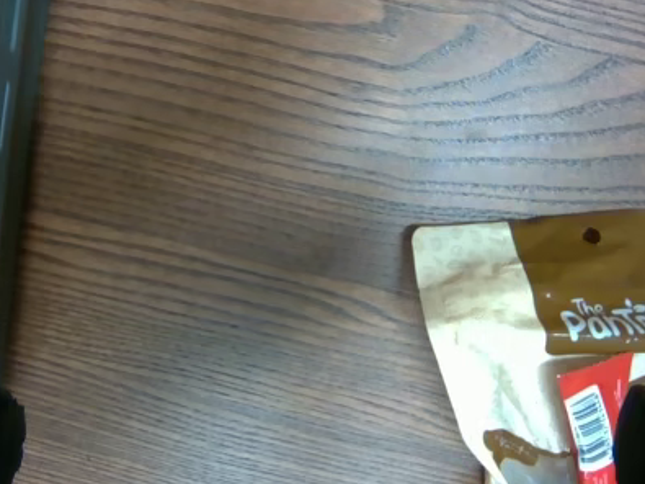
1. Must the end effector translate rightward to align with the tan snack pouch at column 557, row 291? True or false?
True.
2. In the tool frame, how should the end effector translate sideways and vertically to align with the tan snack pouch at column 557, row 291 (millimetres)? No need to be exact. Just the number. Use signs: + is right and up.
108, -50
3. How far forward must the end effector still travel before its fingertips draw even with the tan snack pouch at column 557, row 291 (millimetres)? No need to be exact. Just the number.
121
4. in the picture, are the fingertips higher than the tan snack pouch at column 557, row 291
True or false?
False.
